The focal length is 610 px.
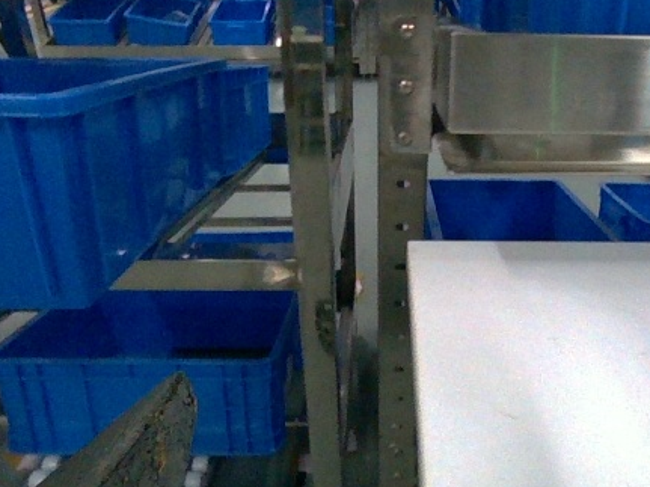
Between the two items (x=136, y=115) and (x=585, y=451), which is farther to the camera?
(x=136, y=115)

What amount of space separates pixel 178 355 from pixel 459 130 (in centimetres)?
93.3

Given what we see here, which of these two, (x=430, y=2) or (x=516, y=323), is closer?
(x=516, y=323)

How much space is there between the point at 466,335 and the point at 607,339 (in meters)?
0.100

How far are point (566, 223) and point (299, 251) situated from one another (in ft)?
2.829

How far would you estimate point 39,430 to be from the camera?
3.173 ft

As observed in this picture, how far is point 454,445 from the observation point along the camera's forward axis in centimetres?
34.1

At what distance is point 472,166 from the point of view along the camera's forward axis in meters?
0.494

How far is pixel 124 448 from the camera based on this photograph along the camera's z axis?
0.270ft

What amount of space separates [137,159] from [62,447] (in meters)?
0.576

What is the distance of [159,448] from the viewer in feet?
0.290

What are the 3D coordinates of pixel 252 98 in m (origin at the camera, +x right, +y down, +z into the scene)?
(-0.118, -0.243, 1.056)

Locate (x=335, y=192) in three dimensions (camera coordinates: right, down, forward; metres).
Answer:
(0.013, -0.055, 0.672)

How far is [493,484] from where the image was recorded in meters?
0.314

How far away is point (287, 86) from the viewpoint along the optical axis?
563 millimetres

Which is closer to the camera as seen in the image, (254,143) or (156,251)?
(156,251)

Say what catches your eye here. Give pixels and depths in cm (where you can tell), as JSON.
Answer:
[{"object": "large deep blue tub", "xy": [67, 174], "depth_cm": 48.5}, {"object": "smaller ribbed blue crate", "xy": [141, 364]}]

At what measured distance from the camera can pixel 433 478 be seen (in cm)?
32.2
